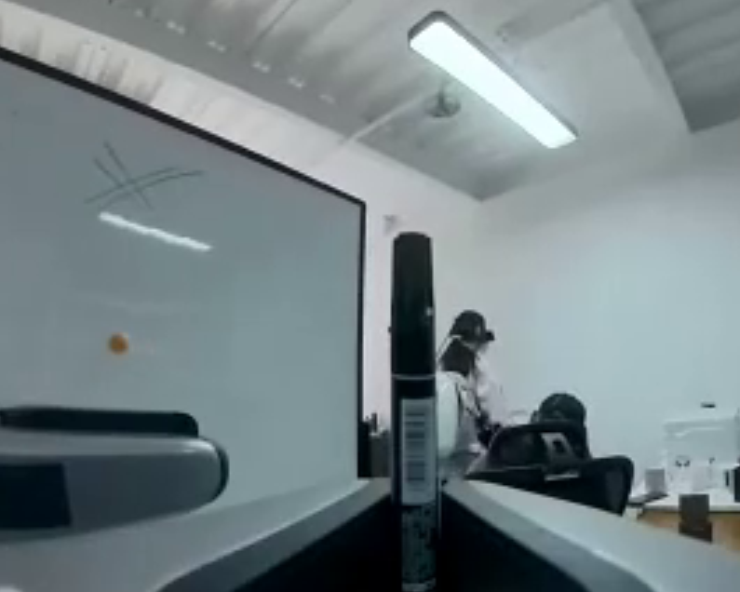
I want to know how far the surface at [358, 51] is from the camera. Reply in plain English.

Depth: 1.98 m.

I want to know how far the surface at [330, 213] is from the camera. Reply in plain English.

Depth: 0.98 m.

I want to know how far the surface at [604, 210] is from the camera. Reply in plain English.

Depth: 2.48 m.

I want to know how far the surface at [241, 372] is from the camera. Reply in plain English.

Depth: 0.76 m.

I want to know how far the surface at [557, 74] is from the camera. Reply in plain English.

Depth: 2.02 m.

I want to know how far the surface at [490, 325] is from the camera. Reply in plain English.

Depth: 3.09 m.

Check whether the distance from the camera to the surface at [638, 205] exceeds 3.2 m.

no

